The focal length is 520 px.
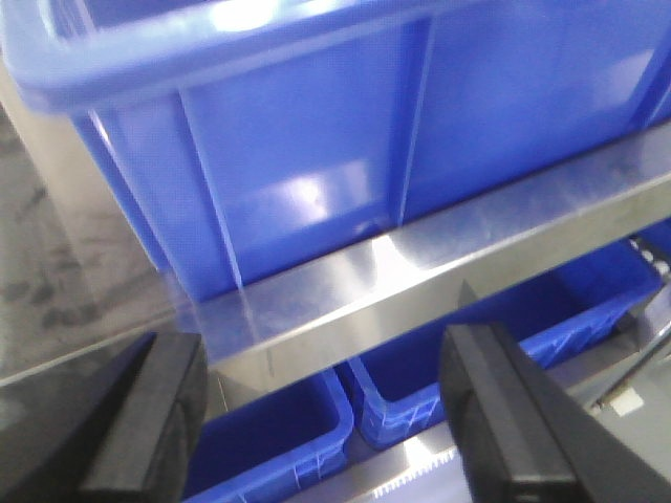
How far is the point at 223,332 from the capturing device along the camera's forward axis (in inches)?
10.38

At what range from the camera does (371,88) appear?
0.22 metres

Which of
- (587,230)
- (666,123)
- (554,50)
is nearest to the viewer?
(554,50)

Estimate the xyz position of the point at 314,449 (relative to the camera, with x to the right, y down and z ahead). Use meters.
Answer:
(-0.009, 0.231, 0.547)

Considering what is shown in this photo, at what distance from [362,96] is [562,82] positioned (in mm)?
126

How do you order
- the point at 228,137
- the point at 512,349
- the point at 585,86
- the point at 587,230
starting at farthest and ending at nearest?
the point at 587,230
the point at 585,86
the point at 228,137
the point at 512,349

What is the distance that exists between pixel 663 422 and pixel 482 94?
1103mm

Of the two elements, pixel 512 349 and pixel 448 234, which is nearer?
pixel 512 349

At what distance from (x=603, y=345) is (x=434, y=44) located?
2.231ft

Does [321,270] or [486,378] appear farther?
[321,270]

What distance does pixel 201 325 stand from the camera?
0.27 metres

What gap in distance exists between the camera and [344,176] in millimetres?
259

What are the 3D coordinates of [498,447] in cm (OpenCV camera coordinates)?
(2.6, 3.3, 7.8)

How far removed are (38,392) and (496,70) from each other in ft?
0.87

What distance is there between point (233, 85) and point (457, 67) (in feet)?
0.35

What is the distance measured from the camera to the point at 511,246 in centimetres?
29.0

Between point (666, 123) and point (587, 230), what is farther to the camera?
point (666, 123)

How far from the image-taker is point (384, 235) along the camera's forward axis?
29.7cm

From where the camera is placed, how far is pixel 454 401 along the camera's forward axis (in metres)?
0.10

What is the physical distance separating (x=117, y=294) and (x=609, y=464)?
26.8cm

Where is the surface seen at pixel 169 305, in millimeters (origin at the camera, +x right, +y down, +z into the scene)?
(-85, 42, 287)

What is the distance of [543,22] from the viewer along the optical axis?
0.24m

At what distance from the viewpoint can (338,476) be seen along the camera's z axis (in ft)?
2.00
